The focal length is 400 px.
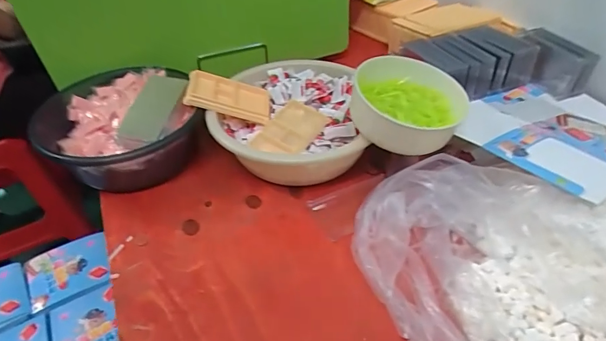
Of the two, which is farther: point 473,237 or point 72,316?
point 72,316

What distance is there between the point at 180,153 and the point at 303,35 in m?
0.276

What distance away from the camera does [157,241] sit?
577 mm

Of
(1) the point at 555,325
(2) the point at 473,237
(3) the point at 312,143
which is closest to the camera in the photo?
(1) the point at 555,325

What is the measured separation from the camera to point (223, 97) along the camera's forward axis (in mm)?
649

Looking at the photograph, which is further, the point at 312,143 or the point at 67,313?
the point at 67,313

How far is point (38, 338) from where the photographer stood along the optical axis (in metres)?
0.753

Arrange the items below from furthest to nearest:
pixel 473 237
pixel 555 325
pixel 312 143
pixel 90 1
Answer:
pixel 90 1, pixel 312 143, pixel 473 237, pixel 555 325

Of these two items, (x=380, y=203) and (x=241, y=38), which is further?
(x=241, y=38)

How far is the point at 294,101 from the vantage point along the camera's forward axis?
0.690m

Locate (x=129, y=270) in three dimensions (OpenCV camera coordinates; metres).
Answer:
(-0.232, 0.133, 0.537)

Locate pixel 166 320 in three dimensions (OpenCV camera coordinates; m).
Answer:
(-0.162, 0.179, 0.479)

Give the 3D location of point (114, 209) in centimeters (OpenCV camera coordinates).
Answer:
(-29.4, 6.1, 62.8)

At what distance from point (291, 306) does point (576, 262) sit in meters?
0.348

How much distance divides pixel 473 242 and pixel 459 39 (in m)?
0.461

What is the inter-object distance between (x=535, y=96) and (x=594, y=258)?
0.404 meters

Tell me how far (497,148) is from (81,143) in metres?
0.643

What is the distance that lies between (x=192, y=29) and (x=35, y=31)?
0.430 meters

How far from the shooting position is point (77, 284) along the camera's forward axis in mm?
827

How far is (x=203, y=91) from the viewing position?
0.638 metres

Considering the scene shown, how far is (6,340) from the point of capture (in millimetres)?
751

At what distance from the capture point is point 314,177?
1.957 feet

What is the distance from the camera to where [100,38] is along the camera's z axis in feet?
2.704
